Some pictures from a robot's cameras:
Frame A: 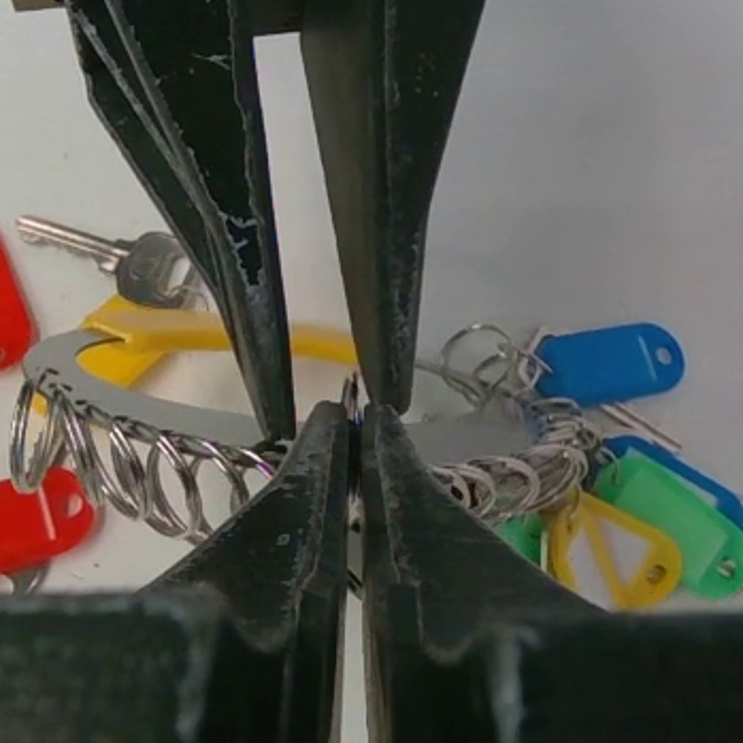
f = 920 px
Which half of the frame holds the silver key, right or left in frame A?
left

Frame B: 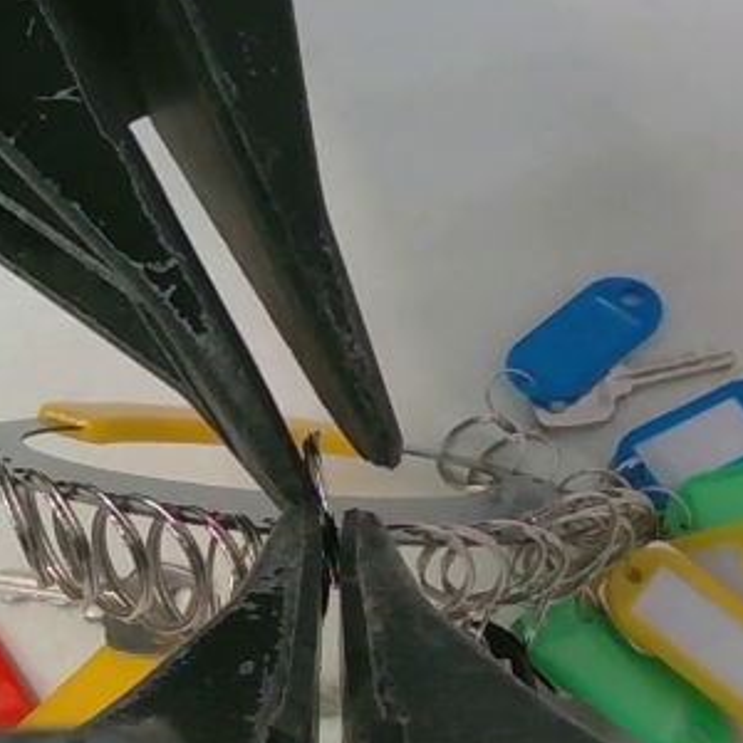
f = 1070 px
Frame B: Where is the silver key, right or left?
right

